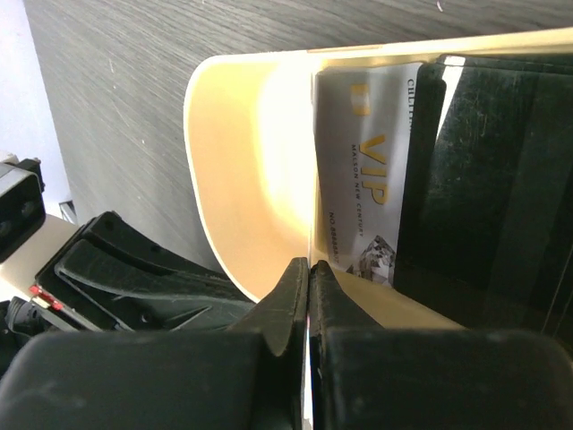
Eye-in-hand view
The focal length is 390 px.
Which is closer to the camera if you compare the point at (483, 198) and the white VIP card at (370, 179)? The point at (483, 198).
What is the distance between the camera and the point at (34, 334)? Approximately 26.8cm.
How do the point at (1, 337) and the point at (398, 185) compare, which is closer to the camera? The point at (398, 185).
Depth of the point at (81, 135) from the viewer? Approximately 46.9cm.
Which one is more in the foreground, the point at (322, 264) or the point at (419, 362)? The point at (419, 362).
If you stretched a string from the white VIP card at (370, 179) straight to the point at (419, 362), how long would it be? Approximately 11.7cm.
